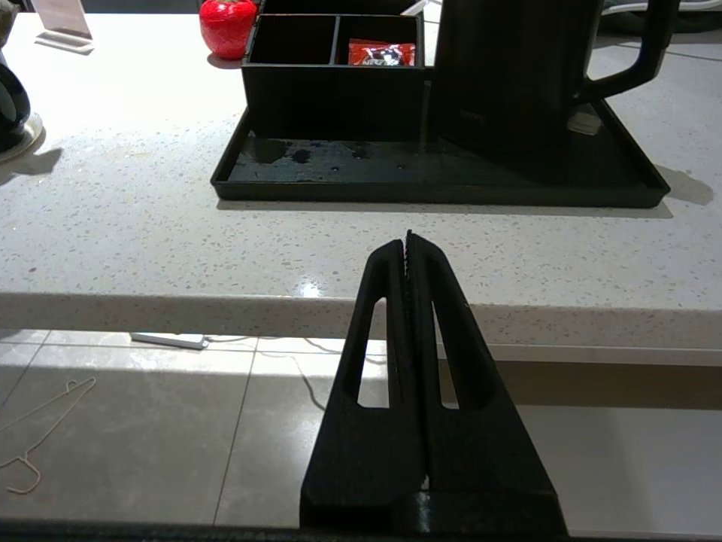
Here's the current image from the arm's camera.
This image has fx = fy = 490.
**Question:** Camera-to-point at <335, 133> range? I need it in millimetres. Answer in JSON.
**Answer:** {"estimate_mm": 435}

**Question:** Please tell me the depth of the point at <490, 44> as seen from the camera. I need it in millimetres. Answer in JSON.
**Answer:** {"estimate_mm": 370}

**Question:** Which object, the point at <79, 153> or the point at <156, 389>, has more distance to the camera? Answer in JSON.
**Answer:** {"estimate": "point at <156, 389>"}

**Question:** Which is nearest the camera out of the point at <690, 248> and the point at <612, 128>? Answer in JSON.
**Answer:** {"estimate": "point at <690, 248>"}

**Question:** Please tell me the depth of the point at <235, 419> as seen from the camera. I need it in millimetres. Answer in JSON.
**Answer:** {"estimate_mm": 1085}

**Question:** Length of the straight line joining the point at <235, 419> and the point at <156, 389>? I need it in millimetres. Answer in JSON.
**Answer:** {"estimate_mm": 211}

